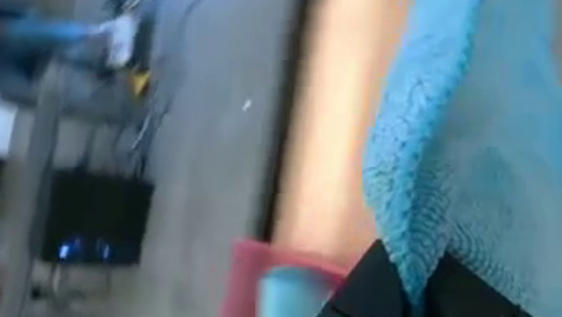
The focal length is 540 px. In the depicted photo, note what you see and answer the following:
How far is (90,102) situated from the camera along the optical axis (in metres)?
3.427

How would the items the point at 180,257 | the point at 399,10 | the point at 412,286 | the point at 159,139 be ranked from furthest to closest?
the point at 159,139 > the point at 180,257 > the point at 399,10 > the point at 412,286

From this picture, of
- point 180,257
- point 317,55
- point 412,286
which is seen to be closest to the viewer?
point 412,286

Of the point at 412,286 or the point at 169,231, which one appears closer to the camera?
the point at 412,286

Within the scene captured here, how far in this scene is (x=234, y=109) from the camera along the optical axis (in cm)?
252.0

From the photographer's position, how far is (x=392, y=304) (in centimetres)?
7.5

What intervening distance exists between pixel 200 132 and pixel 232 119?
287 mm

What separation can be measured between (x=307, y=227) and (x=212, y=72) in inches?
90.42

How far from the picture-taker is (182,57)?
306.3cm

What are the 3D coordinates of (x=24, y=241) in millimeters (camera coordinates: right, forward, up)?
(-1345, 3038, -442)

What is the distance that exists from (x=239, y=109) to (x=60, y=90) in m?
1.341

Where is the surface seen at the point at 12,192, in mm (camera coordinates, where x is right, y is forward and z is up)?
(-1499, 3258, -198)

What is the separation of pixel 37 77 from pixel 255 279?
3360 mm

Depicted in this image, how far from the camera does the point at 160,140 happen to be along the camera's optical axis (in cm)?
311.6

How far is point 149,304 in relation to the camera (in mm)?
2890

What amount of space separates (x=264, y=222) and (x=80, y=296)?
3258mm

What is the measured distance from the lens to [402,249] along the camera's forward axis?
9.2 centimetres

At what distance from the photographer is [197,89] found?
9.362 feet

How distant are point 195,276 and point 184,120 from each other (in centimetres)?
83.1

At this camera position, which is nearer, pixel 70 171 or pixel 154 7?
pixel 70 171

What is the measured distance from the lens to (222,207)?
2.464 metres

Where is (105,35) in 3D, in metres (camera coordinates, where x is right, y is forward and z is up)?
(-1.123, 3.728, 0.795)

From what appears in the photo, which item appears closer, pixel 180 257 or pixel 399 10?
pixel 399 10
